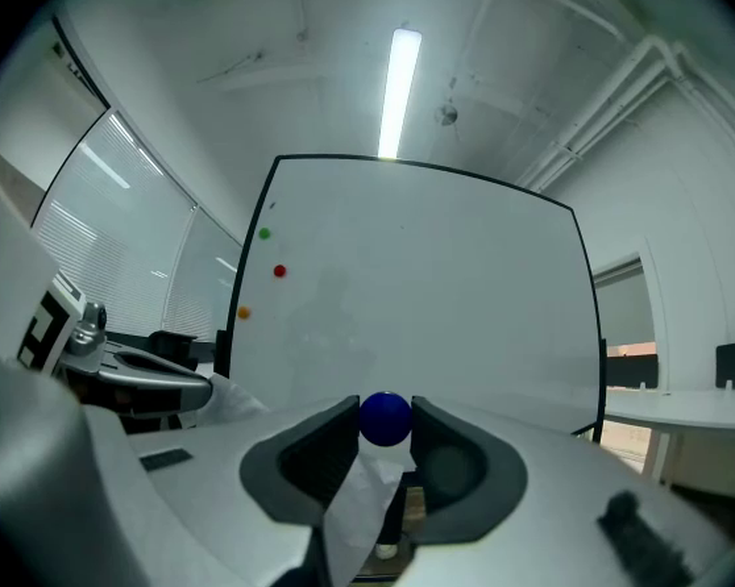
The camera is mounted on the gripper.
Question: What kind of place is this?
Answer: It looks like an indoor office or lab room with white walls.

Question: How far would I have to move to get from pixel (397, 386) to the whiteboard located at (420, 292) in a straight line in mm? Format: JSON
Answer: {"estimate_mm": 222}

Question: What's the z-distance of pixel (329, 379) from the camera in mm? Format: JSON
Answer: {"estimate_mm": 410}

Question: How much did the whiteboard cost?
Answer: I can't tell the whiteboard's price from the photo.

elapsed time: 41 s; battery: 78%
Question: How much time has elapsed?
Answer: The elapsed time is 41 s.

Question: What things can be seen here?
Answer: A whiteboard, colored magnets, a gripper, a ceiling light, blinds and pipes.

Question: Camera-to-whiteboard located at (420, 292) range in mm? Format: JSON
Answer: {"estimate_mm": 460}

